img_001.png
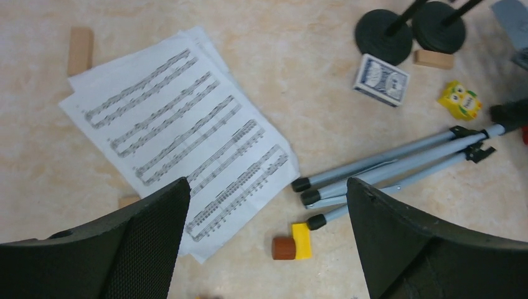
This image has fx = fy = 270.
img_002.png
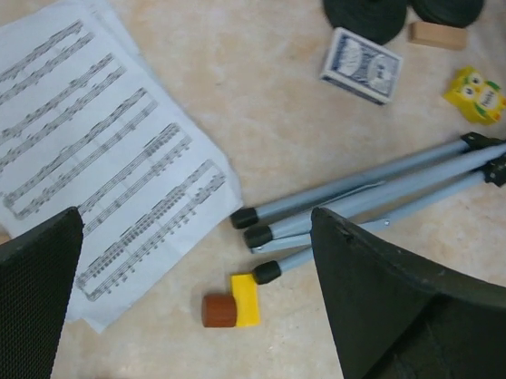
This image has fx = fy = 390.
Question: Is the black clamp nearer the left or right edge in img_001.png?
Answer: right

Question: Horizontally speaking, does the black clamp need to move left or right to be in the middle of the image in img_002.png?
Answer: left

